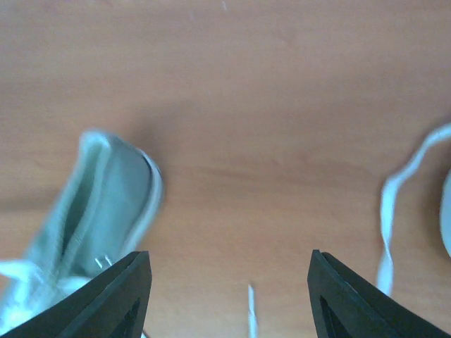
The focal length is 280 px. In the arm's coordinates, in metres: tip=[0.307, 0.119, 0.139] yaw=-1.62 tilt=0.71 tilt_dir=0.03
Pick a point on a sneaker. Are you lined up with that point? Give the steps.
Sneaker: at (97, 222)
Going straight down, the gripper lands at: (240, 252)
Gap right in the picture ≈ -0.092 m
Gap up in the picture ≈ 0.019 m
Picture right, in the arm's axes = (cos(yaw), sin(yaw)) = (cos(-1.62), sin(-1.62)) = (-0.049, -0.999)
Picture up, in the arm's axes = (-sin(yaw), cos(yaw)) = (0.999, -0.049)
Move = gap right * picture right + gap up * picture up = -0.092 * (-0.049, -0.999) + 0.019 * (0.999, -0.049) = (0.023, 0.091) m
New position = tip + move = (0.307, 0.119) + (0.023, 0.091) = (0.330, 0.210) m
Length of the move = sqrt(0.023^2 + 0.091^2) = 0.094 m
Lined up (within 0.02 m)? 0.094 >= 0.02, so no
